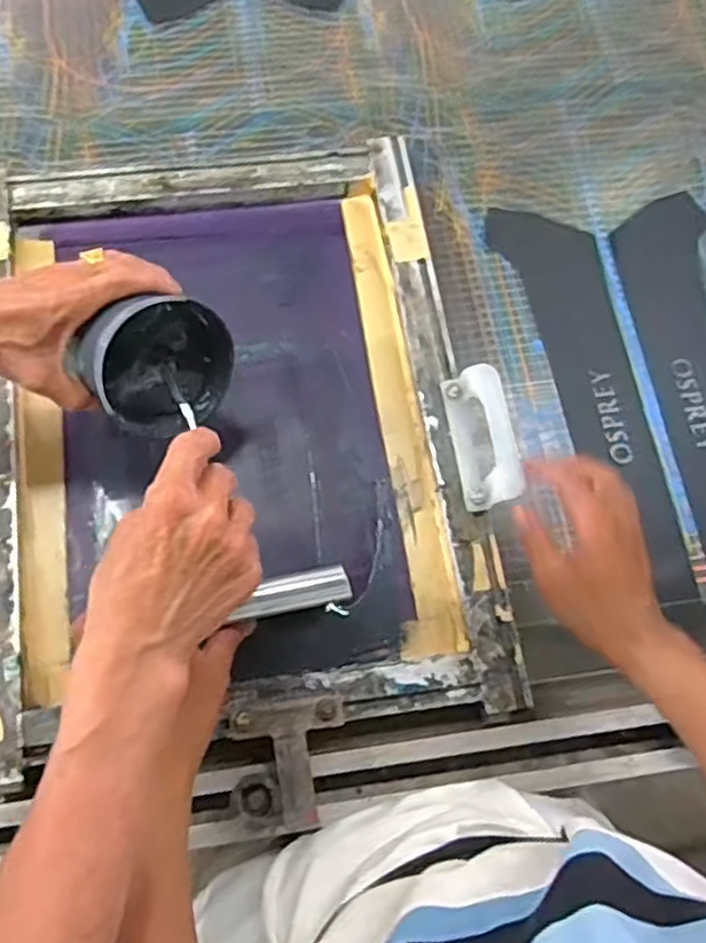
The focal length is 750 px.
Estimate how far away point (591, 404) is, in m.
0.695
